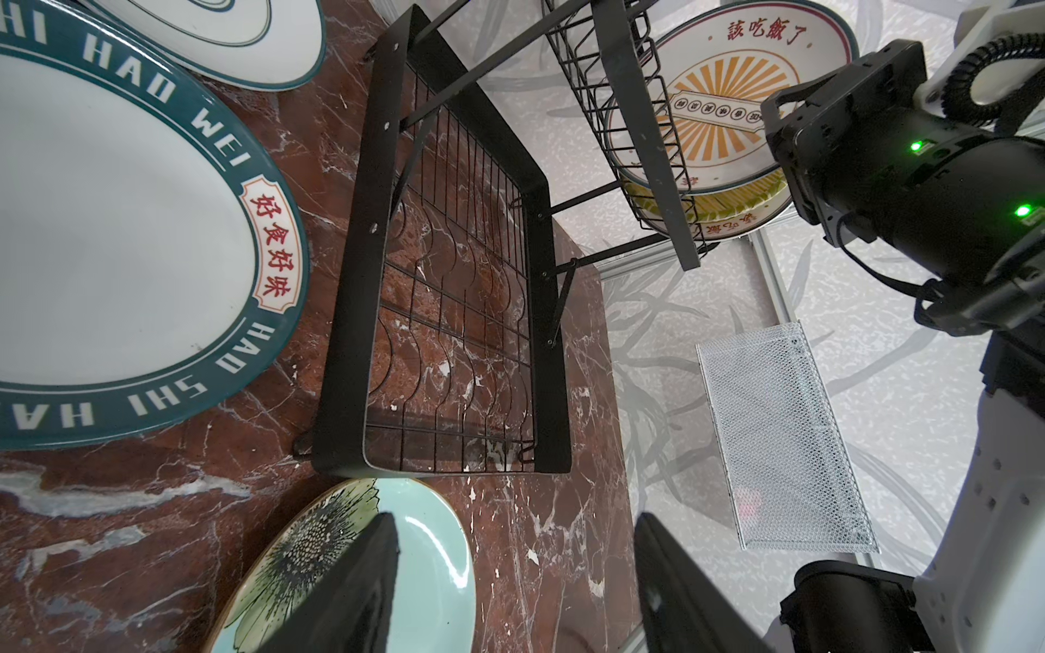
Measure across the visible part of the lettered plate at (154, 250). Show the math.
Actual size ≈ 19.5 cm
Opposite edges: (154, 49), (154, 429)
Size in the image = 429 - 49 = 380 px
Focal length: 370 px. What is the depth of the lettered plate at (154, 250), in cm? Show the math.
Distance from the camera = focal length * actual size / size in the image = 370 * 19.5 / 380 = 19.0 cm
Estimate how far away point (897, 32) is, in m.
0.507
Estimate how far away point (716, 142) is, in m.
0.333
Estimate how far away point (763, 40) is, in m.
0.340
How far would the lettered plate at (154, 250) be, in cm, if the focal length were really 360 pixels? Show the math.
Distance from the camera = focal length * actual size / size in the image = 360 * 19.5 / 380 = 18.5 cm
